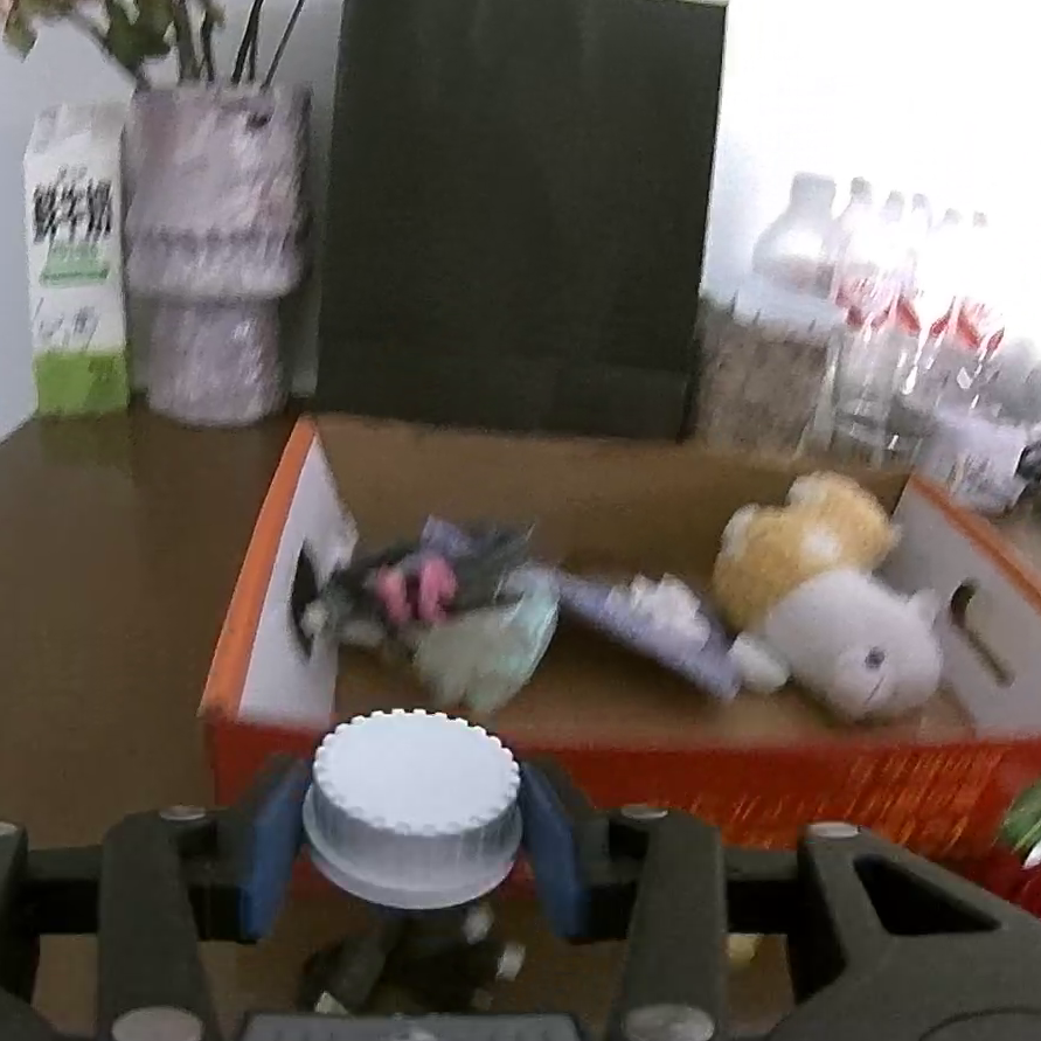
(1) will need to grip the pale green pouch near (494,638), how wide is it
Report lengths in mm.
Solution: About 54 mm.
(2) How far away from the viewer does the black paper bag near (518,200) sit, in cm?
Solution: About 53.5 cm.
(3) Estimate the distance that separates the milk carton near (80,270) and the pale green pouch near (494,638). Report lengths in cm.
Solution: About 44.7 cm.
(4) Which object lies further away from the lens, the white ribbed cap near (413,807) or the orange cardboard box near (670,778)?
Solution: The orange cardboard box.
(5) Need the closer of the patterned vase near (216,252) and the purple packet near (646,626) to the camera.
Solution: The purple packet.
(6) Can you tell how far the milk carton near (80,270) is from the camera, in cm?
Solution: About 57.8 cm.
